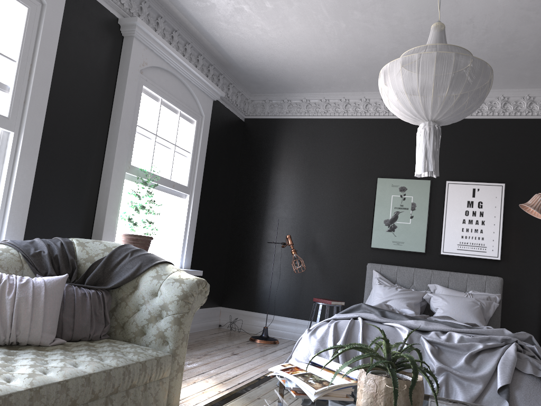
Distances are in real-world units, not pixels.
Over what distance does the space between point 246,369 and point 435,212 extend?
361 centimetres

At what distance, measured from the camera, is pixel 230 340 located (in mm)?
6527

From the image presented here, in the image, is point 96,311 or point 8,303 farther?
point 96,311

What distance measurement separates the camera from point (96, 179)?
15.7 feet

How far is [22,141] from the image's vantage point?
376 cm

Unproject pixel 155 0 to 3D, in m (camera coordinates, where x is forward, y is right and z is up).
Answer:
(5.30, -1.30, 2.39)

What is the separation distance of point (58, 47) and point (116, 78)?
0.79m

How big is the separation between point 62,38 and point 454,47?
333 cm

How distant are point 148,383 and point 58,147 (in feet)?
7.94

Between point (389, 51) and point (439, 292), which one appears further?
point (439, 292)

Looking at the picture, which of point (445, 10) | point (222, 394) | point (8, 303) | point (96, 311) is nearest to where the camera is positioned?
point (8, 303)

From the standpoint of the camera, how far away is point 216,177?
23.7 feet

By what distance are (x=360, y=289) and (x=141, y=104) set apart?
402 cm

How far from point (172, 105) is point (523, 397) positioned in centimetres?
471

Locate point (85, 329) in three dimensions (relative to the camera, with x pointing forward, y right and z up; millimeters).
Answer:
(3145, -1240, -787)

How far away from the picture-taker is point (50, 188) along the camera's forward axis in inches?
167

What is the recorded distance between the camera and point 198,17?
558 cm

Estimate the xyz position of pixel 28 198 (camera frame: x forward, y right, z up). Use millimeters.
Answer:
(3852, -1988, 114)

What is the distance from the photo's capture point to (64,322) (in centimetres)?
307

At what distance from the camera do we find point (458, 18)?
195 inches

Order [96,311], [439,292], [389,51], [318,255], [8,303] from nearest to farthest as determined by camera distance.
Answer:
[8,303] < [96,311] < [389,51] < [439,292] < [318,255]

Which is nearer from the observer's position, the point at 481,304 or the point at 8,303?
the point at 8,303

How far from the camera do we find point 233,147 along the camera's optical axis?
769cm
